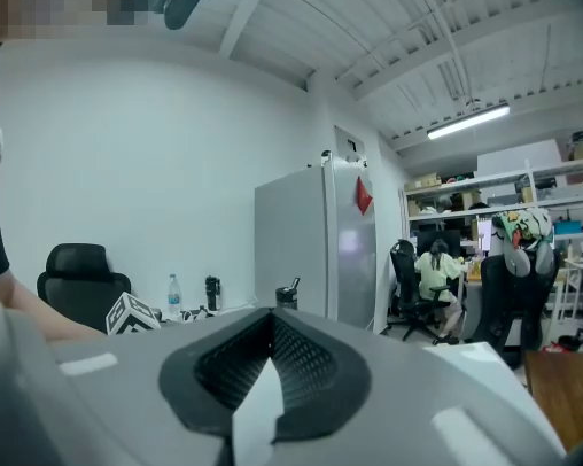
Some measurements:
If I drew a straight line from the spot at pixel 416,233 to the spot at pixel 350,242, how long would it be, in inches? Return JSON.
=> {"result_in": 96.2}
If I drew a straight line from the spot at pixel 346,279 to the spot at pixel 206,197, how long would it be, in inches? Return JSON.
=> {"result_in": 34.1}
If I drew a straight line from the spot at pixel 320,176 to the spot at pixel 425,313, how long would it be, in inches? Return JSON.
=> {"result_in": 83.3}
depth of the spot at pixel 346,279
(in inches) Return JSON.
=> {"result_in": 27.1}
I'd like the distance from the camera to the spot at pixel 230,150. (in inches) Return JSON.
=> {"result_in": 40.4}
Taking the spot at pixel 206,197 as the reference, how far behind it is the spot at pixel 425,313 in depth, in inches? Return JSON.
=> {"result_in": 29.5}
